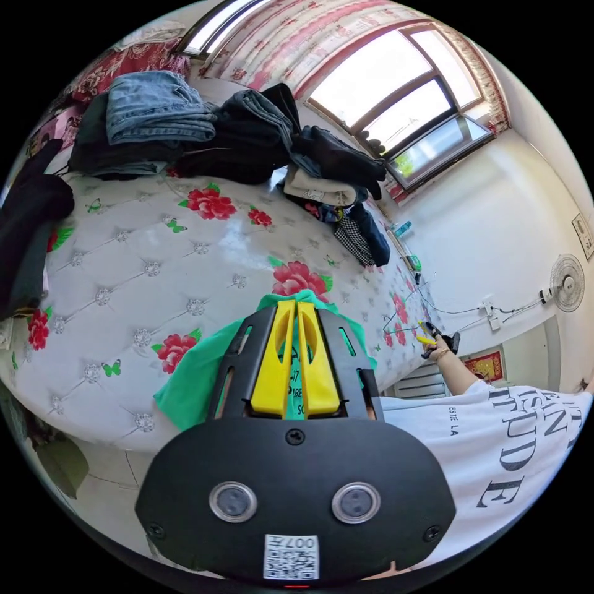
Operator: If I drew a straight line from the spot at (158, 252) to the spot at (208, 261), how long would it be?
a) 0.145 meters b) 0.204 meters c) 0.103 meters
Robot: a)
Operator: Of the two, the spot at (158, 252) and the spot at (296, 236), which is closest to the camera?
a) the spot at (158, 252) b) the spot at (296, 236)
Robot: a)
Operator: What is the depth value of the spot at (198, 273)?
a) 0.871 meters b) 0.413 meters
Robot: b)
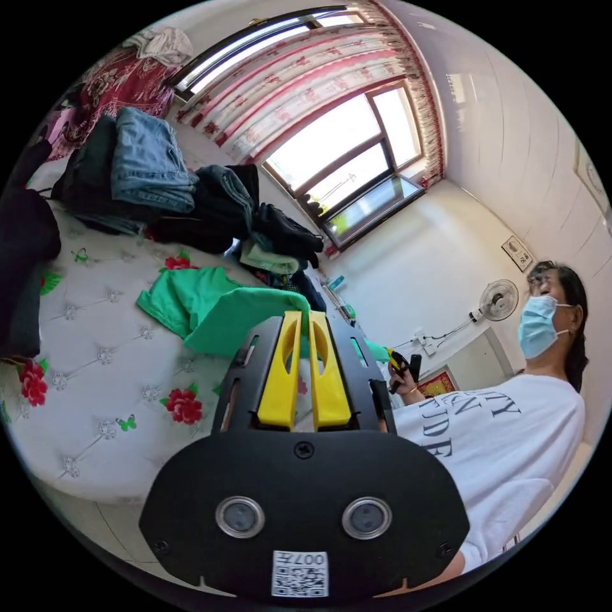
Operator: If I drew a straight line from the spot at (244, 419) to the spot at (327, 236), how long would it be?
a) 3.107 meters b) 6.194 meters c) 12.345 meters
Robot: a)
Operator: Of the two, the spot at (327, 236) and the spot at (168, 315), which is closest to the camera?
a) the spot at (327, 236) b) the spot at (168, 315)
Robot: b)
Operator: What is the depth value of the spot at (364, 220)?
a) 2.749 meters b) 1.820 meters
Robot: a)
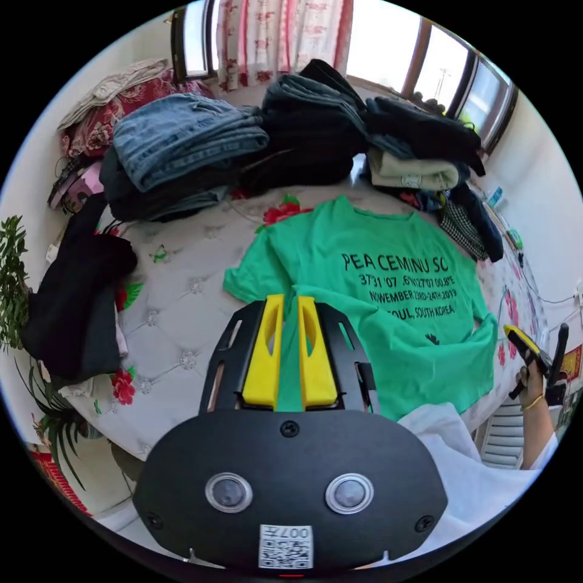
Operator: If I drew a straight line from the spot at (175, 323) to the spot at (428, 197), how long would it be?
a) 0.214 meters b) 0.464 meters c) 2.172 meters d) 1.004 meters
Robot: d)
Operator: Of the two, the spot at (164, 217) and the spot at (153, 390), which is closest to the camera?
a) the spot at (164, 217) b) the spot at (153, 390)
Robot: b)
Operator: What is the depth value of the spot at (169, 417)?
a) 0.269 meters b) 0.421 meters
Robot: a)
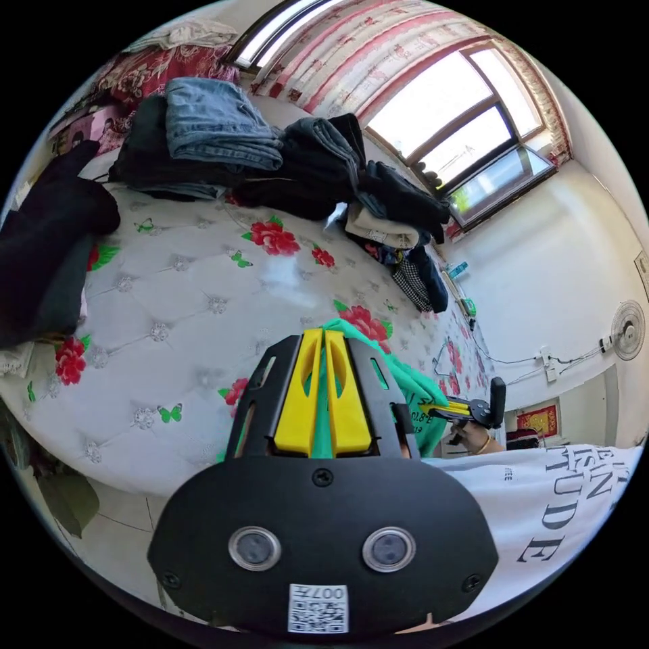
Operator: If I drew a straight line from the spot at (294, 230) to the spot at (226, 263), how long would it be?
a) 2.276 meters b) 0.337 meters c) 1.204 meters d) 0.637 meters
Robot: b)
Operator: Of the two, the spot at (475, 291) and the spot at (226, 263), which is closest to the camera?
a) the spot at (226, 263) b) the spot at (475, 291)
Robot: a)
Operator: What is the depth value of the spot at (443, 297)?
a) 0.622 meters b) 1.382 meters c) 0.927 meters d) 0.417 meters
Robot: c)
